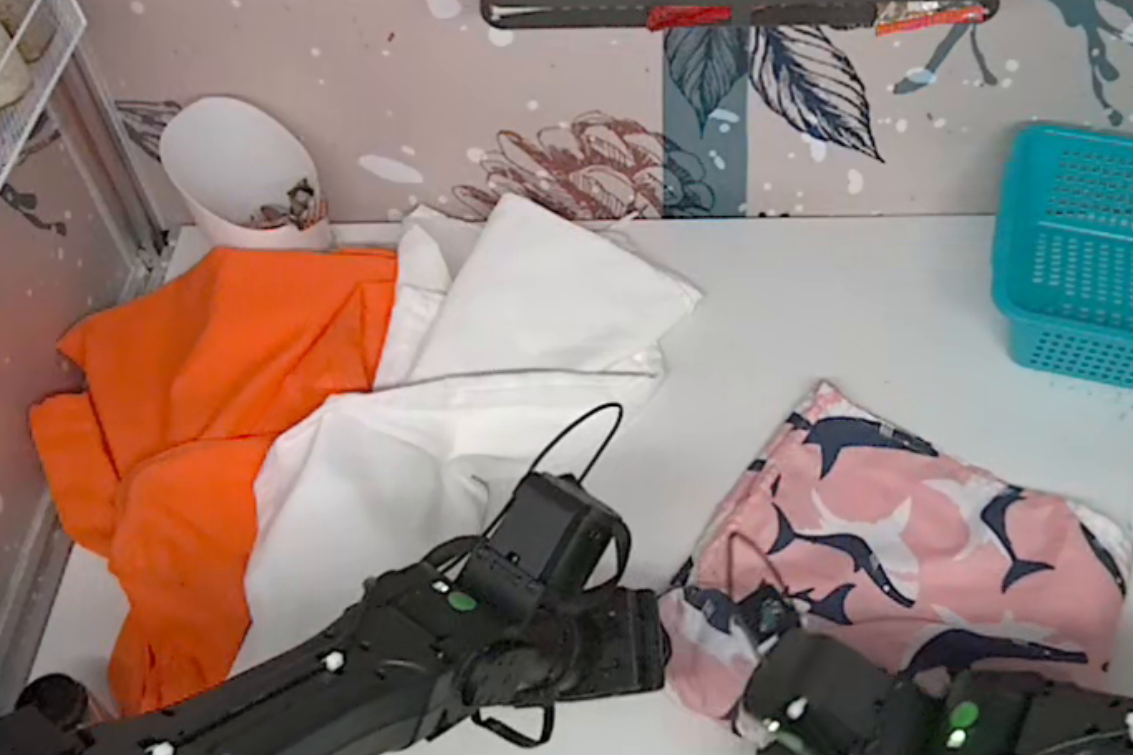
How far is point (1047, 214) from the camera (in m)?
1.224
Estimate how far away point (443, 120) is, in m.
1.192
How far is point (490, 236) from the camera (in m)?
1.151
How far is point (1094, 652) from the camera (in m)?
0.898
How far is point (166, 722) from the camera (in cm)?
49.5
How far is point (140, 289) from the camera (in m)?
1.279
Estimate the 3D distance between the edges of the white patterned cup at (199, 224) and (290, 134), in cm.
12.1
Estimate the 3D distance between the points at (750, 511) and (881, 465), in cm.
12.8
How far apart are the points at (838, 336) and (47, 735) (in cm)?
80.3
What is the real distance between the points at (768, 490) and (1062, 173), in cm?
45.7
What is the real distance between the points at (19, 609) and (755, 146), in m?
0.800
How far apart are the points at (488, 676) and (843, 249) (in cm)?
71.4
